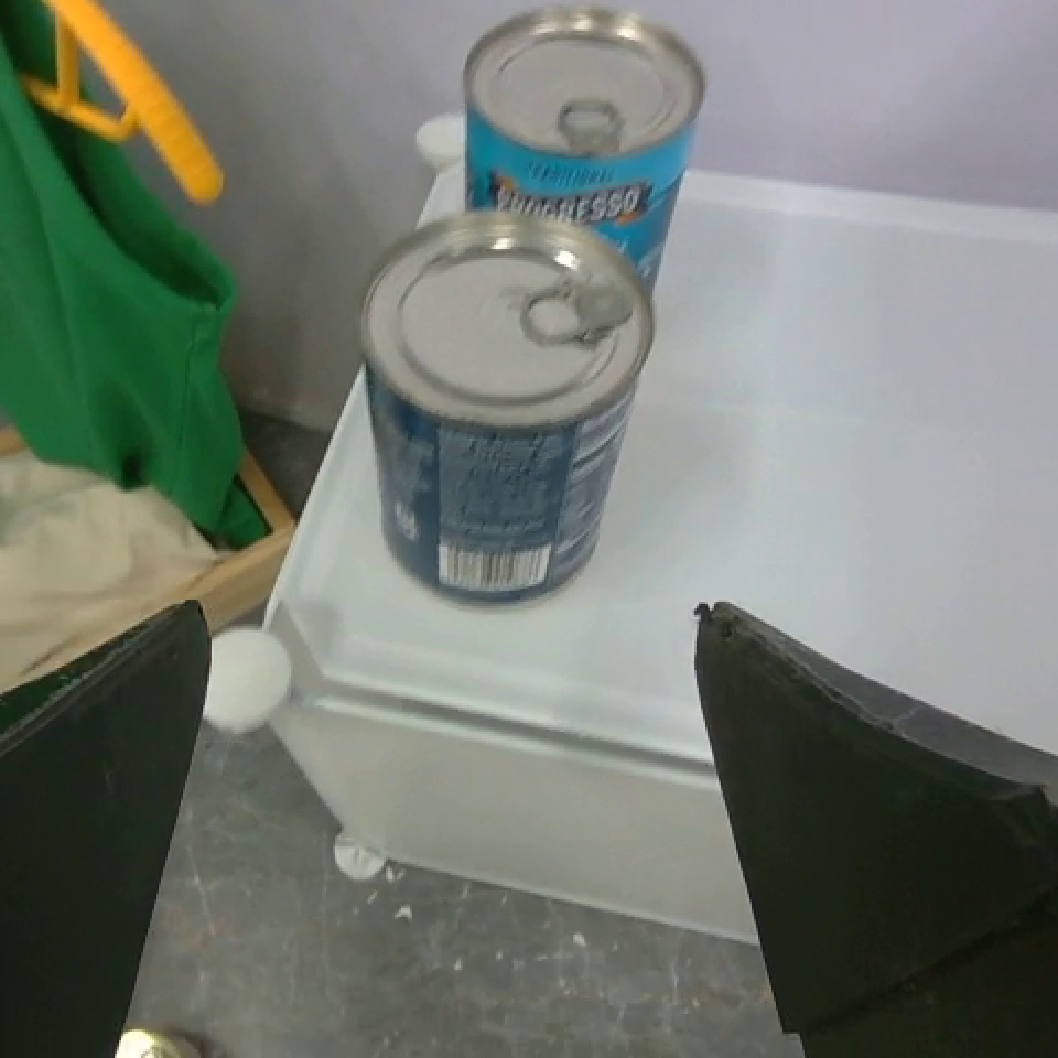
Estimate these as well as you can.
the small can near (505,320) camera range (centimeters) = 24.5
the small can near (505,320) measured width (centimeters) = 7.6
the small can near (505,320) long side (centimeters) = 12.7
